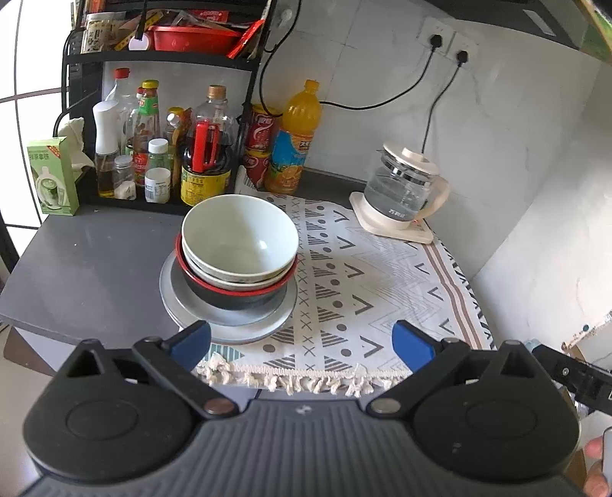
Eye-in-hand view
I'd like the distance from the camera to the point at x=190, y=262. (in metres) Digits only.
0.324
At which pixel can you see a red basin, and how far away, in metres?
x=191, y=38, 0.340m
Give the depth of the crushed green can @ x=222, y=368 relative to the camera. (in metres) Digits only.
Not in frame
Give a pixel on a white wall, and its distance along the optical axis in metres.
x=497, y=126, 0.663m
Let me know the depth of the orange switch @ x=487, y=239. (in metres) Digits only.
Not in frame
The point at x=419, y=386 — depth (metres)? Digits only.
0.068
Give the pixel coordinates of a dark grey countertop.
x=95, y=252
